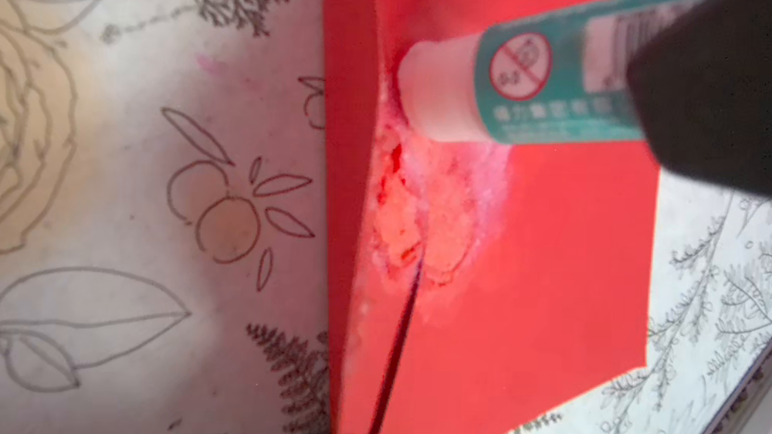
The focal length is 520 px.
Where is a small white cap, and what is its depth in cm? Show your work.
Position in the image: (438, 93)
Edge pixels: (436, 42), (449, 141)
Apparent size = √((449 - 436)² + (141 - 42)²) = 100 px
Physical size ≈ 1.6 cm
Depth = focal length · physical size / apparent size = 520 · 1.6 / 100 = 8.3 cm
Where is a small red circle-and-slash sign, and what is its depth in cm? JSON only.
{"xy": [521, 60], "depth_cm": 7.1}
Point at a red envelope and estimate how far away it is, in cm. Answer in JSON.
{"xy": [526, 225], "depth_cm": 11.7}
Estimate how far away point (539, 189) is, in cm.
11.8
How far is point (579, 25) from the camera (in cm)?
6.6
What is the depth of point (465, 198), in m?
0.105
